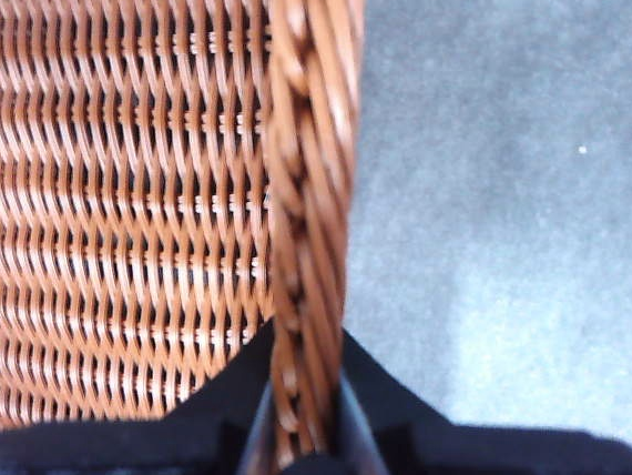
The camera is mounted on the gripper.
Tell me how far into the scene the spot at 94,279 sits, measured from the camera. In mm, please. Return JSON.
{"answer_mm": 158}
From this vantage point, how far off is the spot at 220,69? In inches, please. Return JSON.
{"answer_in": 5.3}
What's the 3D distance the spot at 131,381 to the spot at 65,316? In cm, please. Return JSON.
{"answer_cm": 3.0}
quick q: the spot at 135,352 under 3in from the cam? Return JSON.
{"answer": false}
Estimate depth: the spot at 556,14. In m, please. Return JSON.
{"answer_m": 0.123}
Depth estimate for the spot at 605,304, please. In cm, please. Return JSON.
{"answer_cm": 14.0}
